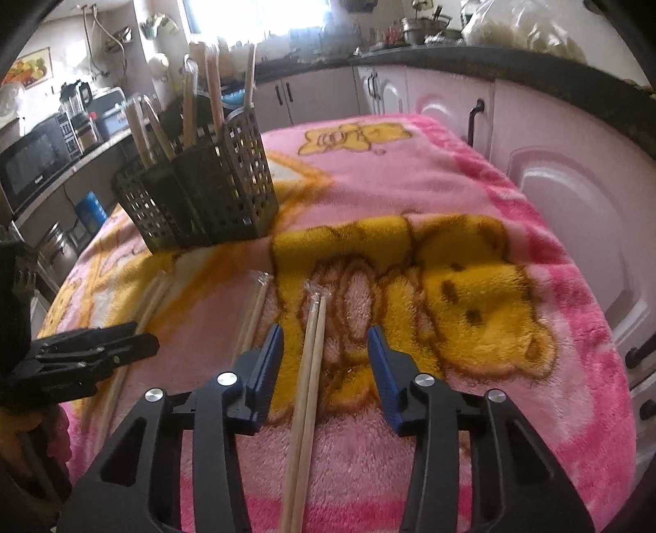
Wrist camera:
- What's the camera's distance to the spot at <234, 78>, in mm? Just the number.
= 1410
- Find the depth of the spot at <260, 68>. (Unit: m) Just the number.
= 1.172
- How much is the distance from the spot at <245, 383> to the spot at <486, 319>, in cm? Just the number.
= 14.9
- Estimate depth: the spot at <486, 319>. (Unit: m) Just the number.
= 0.142
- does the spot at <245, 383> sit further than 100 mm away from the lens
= no
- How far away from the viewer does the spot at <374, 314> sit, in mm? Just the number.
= 162
